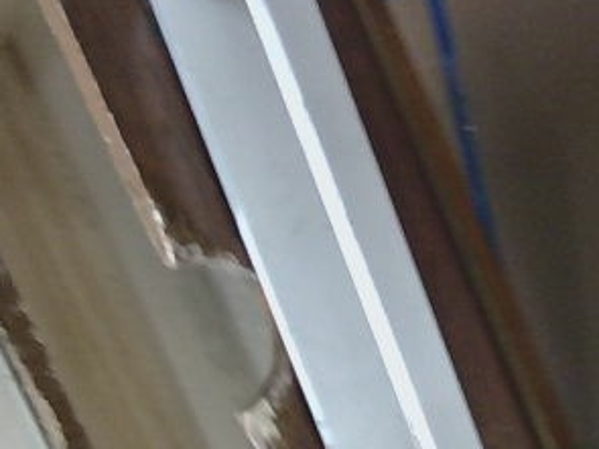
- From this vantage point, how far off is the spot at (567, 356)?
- Depth: 0.426 m.
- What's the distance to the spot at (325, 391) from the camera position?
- The depth is 0.210 m.
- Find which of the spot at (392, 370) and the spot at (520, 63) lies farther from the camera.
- the spot at (520, 63)
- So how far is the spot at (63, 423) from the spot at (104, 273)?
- Around 0.084 m.
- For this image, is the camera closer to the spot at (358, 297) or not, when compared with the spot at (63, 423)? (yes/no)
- yes
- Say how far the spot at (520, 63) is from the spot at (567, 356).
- About 0.136 m, straight-line.
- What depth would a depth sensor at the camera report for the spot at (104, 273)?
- 0.434 m, roughly.
